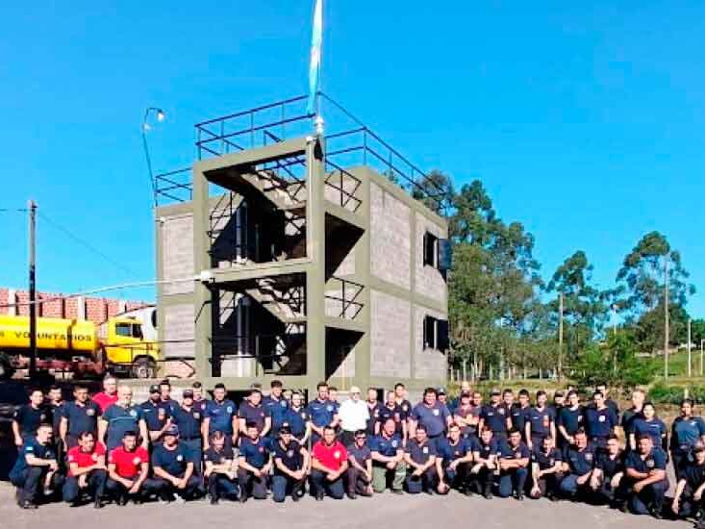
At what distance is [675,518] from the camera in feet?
31.5

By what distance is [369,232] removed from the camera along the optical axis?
59.9 feet

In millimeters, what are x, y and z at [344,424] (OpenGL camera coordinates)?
(-136, -2843, -12486)

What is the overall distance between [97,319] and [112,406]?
31.9 metres

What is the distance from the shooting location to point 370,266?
1823 cm

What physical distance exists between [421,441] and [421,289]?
1064cm

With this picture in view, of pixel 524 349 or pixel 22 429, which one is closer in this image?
pixel 22 429

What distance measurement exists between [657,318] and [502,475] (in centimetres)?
6121

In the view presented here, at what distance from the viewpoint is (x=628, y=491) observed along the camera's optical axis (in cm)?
1016

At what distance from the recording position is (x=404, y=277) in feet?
67.4

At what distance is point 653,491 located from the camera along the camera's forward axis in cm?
983

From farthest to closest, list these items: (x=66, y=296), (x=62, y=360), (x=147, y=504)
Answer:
(x=62, y=360)
(x=66, y=296)
(x=147, y=504)

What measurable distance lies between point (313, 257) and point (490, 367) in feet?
125

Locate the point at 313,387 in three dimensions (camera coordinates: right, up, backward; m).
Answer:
(-0.87, -2.72, -15.62)

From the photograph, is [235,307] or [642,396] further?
[235,307]

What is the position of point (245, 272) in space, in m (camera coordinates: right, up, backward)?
(-2.51, -0.19, -16.56)

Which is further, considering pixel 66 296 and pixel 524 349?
pixel 524 349

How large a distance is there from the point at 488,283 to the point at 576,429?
113 feet

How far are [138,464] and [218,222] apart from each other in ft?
31.8

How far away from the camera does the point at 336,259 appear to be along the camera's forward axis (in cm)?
1844

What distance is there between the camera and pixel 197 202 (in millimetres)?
17477

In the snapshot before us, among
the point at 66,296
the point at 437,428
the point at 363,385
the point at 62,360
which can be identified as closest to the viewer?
the point at 437,428

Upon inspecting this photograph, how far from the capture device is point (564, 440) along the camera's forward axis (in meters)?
11.5
